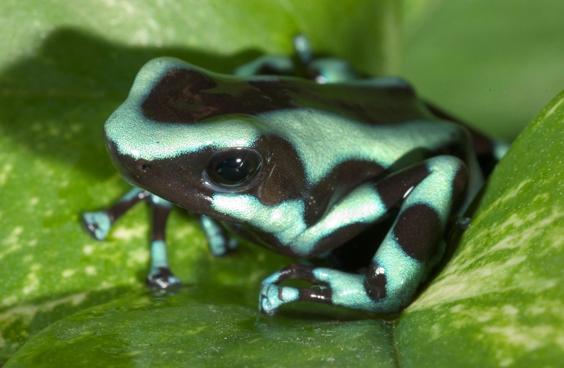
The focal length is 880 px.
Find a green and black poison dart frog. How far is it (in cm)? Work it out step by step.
Pixel: (297, 171)
Opposite edges: (105, 134), (466, 205)
Size in the image = √((466 − 105)² + (205 − 134)²) = 368 px
True size ≈ 3.2 cm
Depth = focal length × true size / size in the image = 880 × 3.2 / 368 = 7.7 cm
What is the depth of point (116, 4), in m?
0.089
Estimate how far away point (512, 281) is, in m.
0.061
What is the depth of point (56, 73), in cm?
8.7
